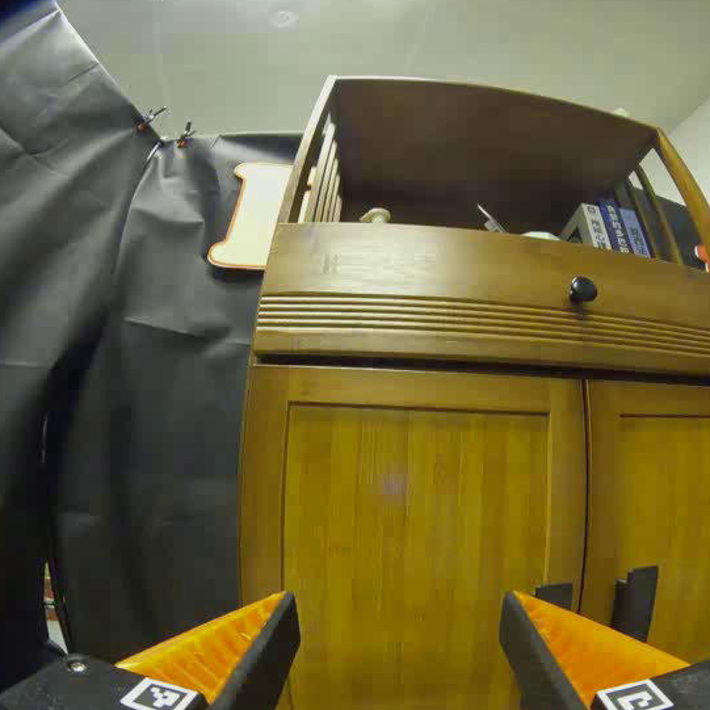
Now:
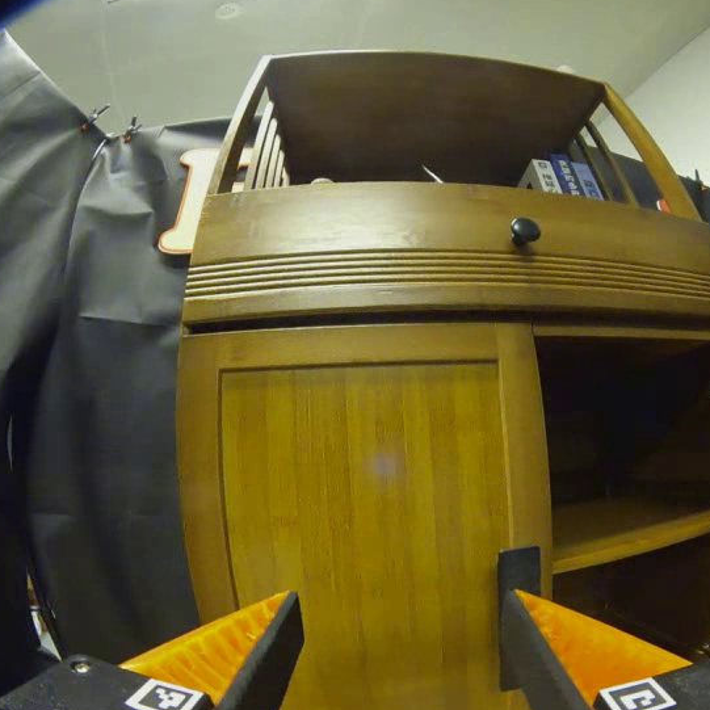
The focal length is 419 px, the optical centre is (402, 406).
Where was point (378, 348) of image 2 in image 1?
[442, 394]
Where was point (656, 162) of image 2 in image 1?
[698, 207]
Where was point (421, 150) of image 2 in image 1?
[473, 183]
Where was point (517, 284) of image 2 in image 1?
[571, 341]
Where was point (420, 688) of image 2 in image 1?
[442, 707]
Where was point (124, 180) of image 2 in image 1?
[176, 186]
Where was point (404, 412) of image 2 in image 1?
[461, 456]
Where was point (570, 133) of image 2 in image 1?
[619, 177]
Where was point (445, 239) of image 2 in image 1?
[508, 292]
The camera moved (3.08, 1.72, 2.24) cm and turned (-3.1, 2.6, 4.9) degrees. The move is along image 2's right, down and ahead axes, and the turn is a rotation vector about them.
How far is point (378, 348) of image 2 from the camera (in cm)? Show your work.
Same point in image 1: (442, 394)
Lens distortion: too large to triangulate
Depth ≈ 29.0 cm
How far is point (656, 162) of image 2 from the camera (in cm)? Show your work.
Same point in image 1: (698, 207)
Lens distortion: too large to triangulate
Depth ≈ 42.2 cm
